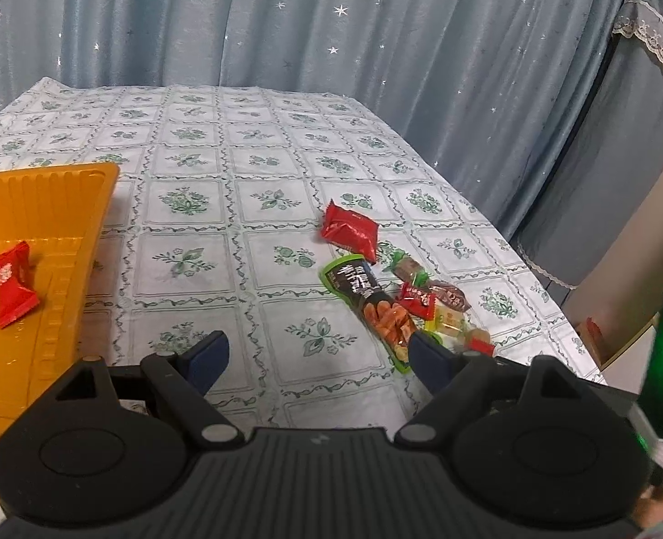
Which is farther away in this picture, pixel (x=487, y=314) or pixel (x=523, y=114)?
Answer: pixel (x=523, y=114)
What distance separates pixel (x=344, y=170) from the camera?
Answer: 45.7 cm
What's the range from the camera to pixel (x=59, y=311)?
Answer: 20.0 cm
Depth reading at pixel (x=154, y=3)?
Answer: 50.5 cm
